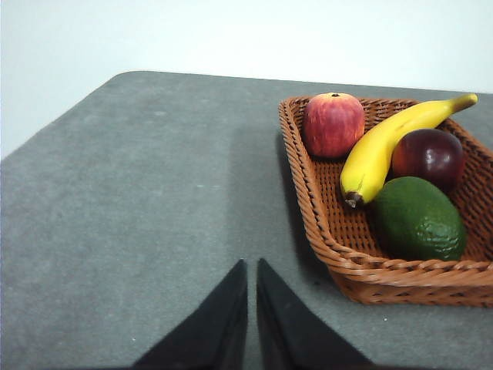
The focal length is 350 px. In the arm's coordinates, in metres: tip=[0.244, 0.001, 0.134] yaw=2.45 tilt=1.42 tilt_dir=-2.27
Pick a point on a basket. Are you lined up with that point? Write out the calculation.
Basket: at (362, 266)
Going straight down, the gripper lands: below the image
Error right in the image ≈ 0.065 m
Error up in the image ≈ 0.062 m
Image right, in the arm's axes = (cos(yaw), sin(yaw)) = (cos(2.45), sin(2.45)) = (-0.770, 0.638)
Image up, in the arm's axes = (-sin(yaw), cos(yaw)) = (-0.638, -0.770)
Move = error right × image right + error up × image up = 0.065 × (-0.770, 0.638) + 0.062 × (-0.638, -0.770) = (-0.090, -0.006) m
Goal = tip + move = (0.244, 0.001) + (-0.090, -0.006) = (0.154, -0.005) m
Distance to move = √((-0.090)² + (-0.006)²) = 0.090 m
Lined up (within 0.02 m)? 0.090 ≥ 0.02, so no
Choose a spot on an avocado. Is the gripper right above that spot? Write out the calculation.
Avocado: at (420, 220)
Going straight down, the gripper lands: below the image
Error right in the image ≈ 0.121 m
Error up in the image ≈ 0.114 m
Image right, in the arm's axes = (cos(yaw), sin(yaw)) = (cos(2.45), sin(2.45)) = (-0.770, 0.638)
Image up, in the arm's axes = (-sin(yaw), cos(yaw)) = (-0.638, -0.770)
Move = error right × image right + error up × image up = 0.121 × (-0.770, 0.638) + 0.114 × (-0.638, -0.770) = (-0.166, -0.011) m
Goal = tip + move = (0.244, 0.001) + (-0.166, -0.011) = (0.078, -0.010) m
Distance to move = √((-0.166)² + (-0.011)²) = 0.166 m
Lined up (within 0.02 m)? 0.166 ≥ 0.02, so no
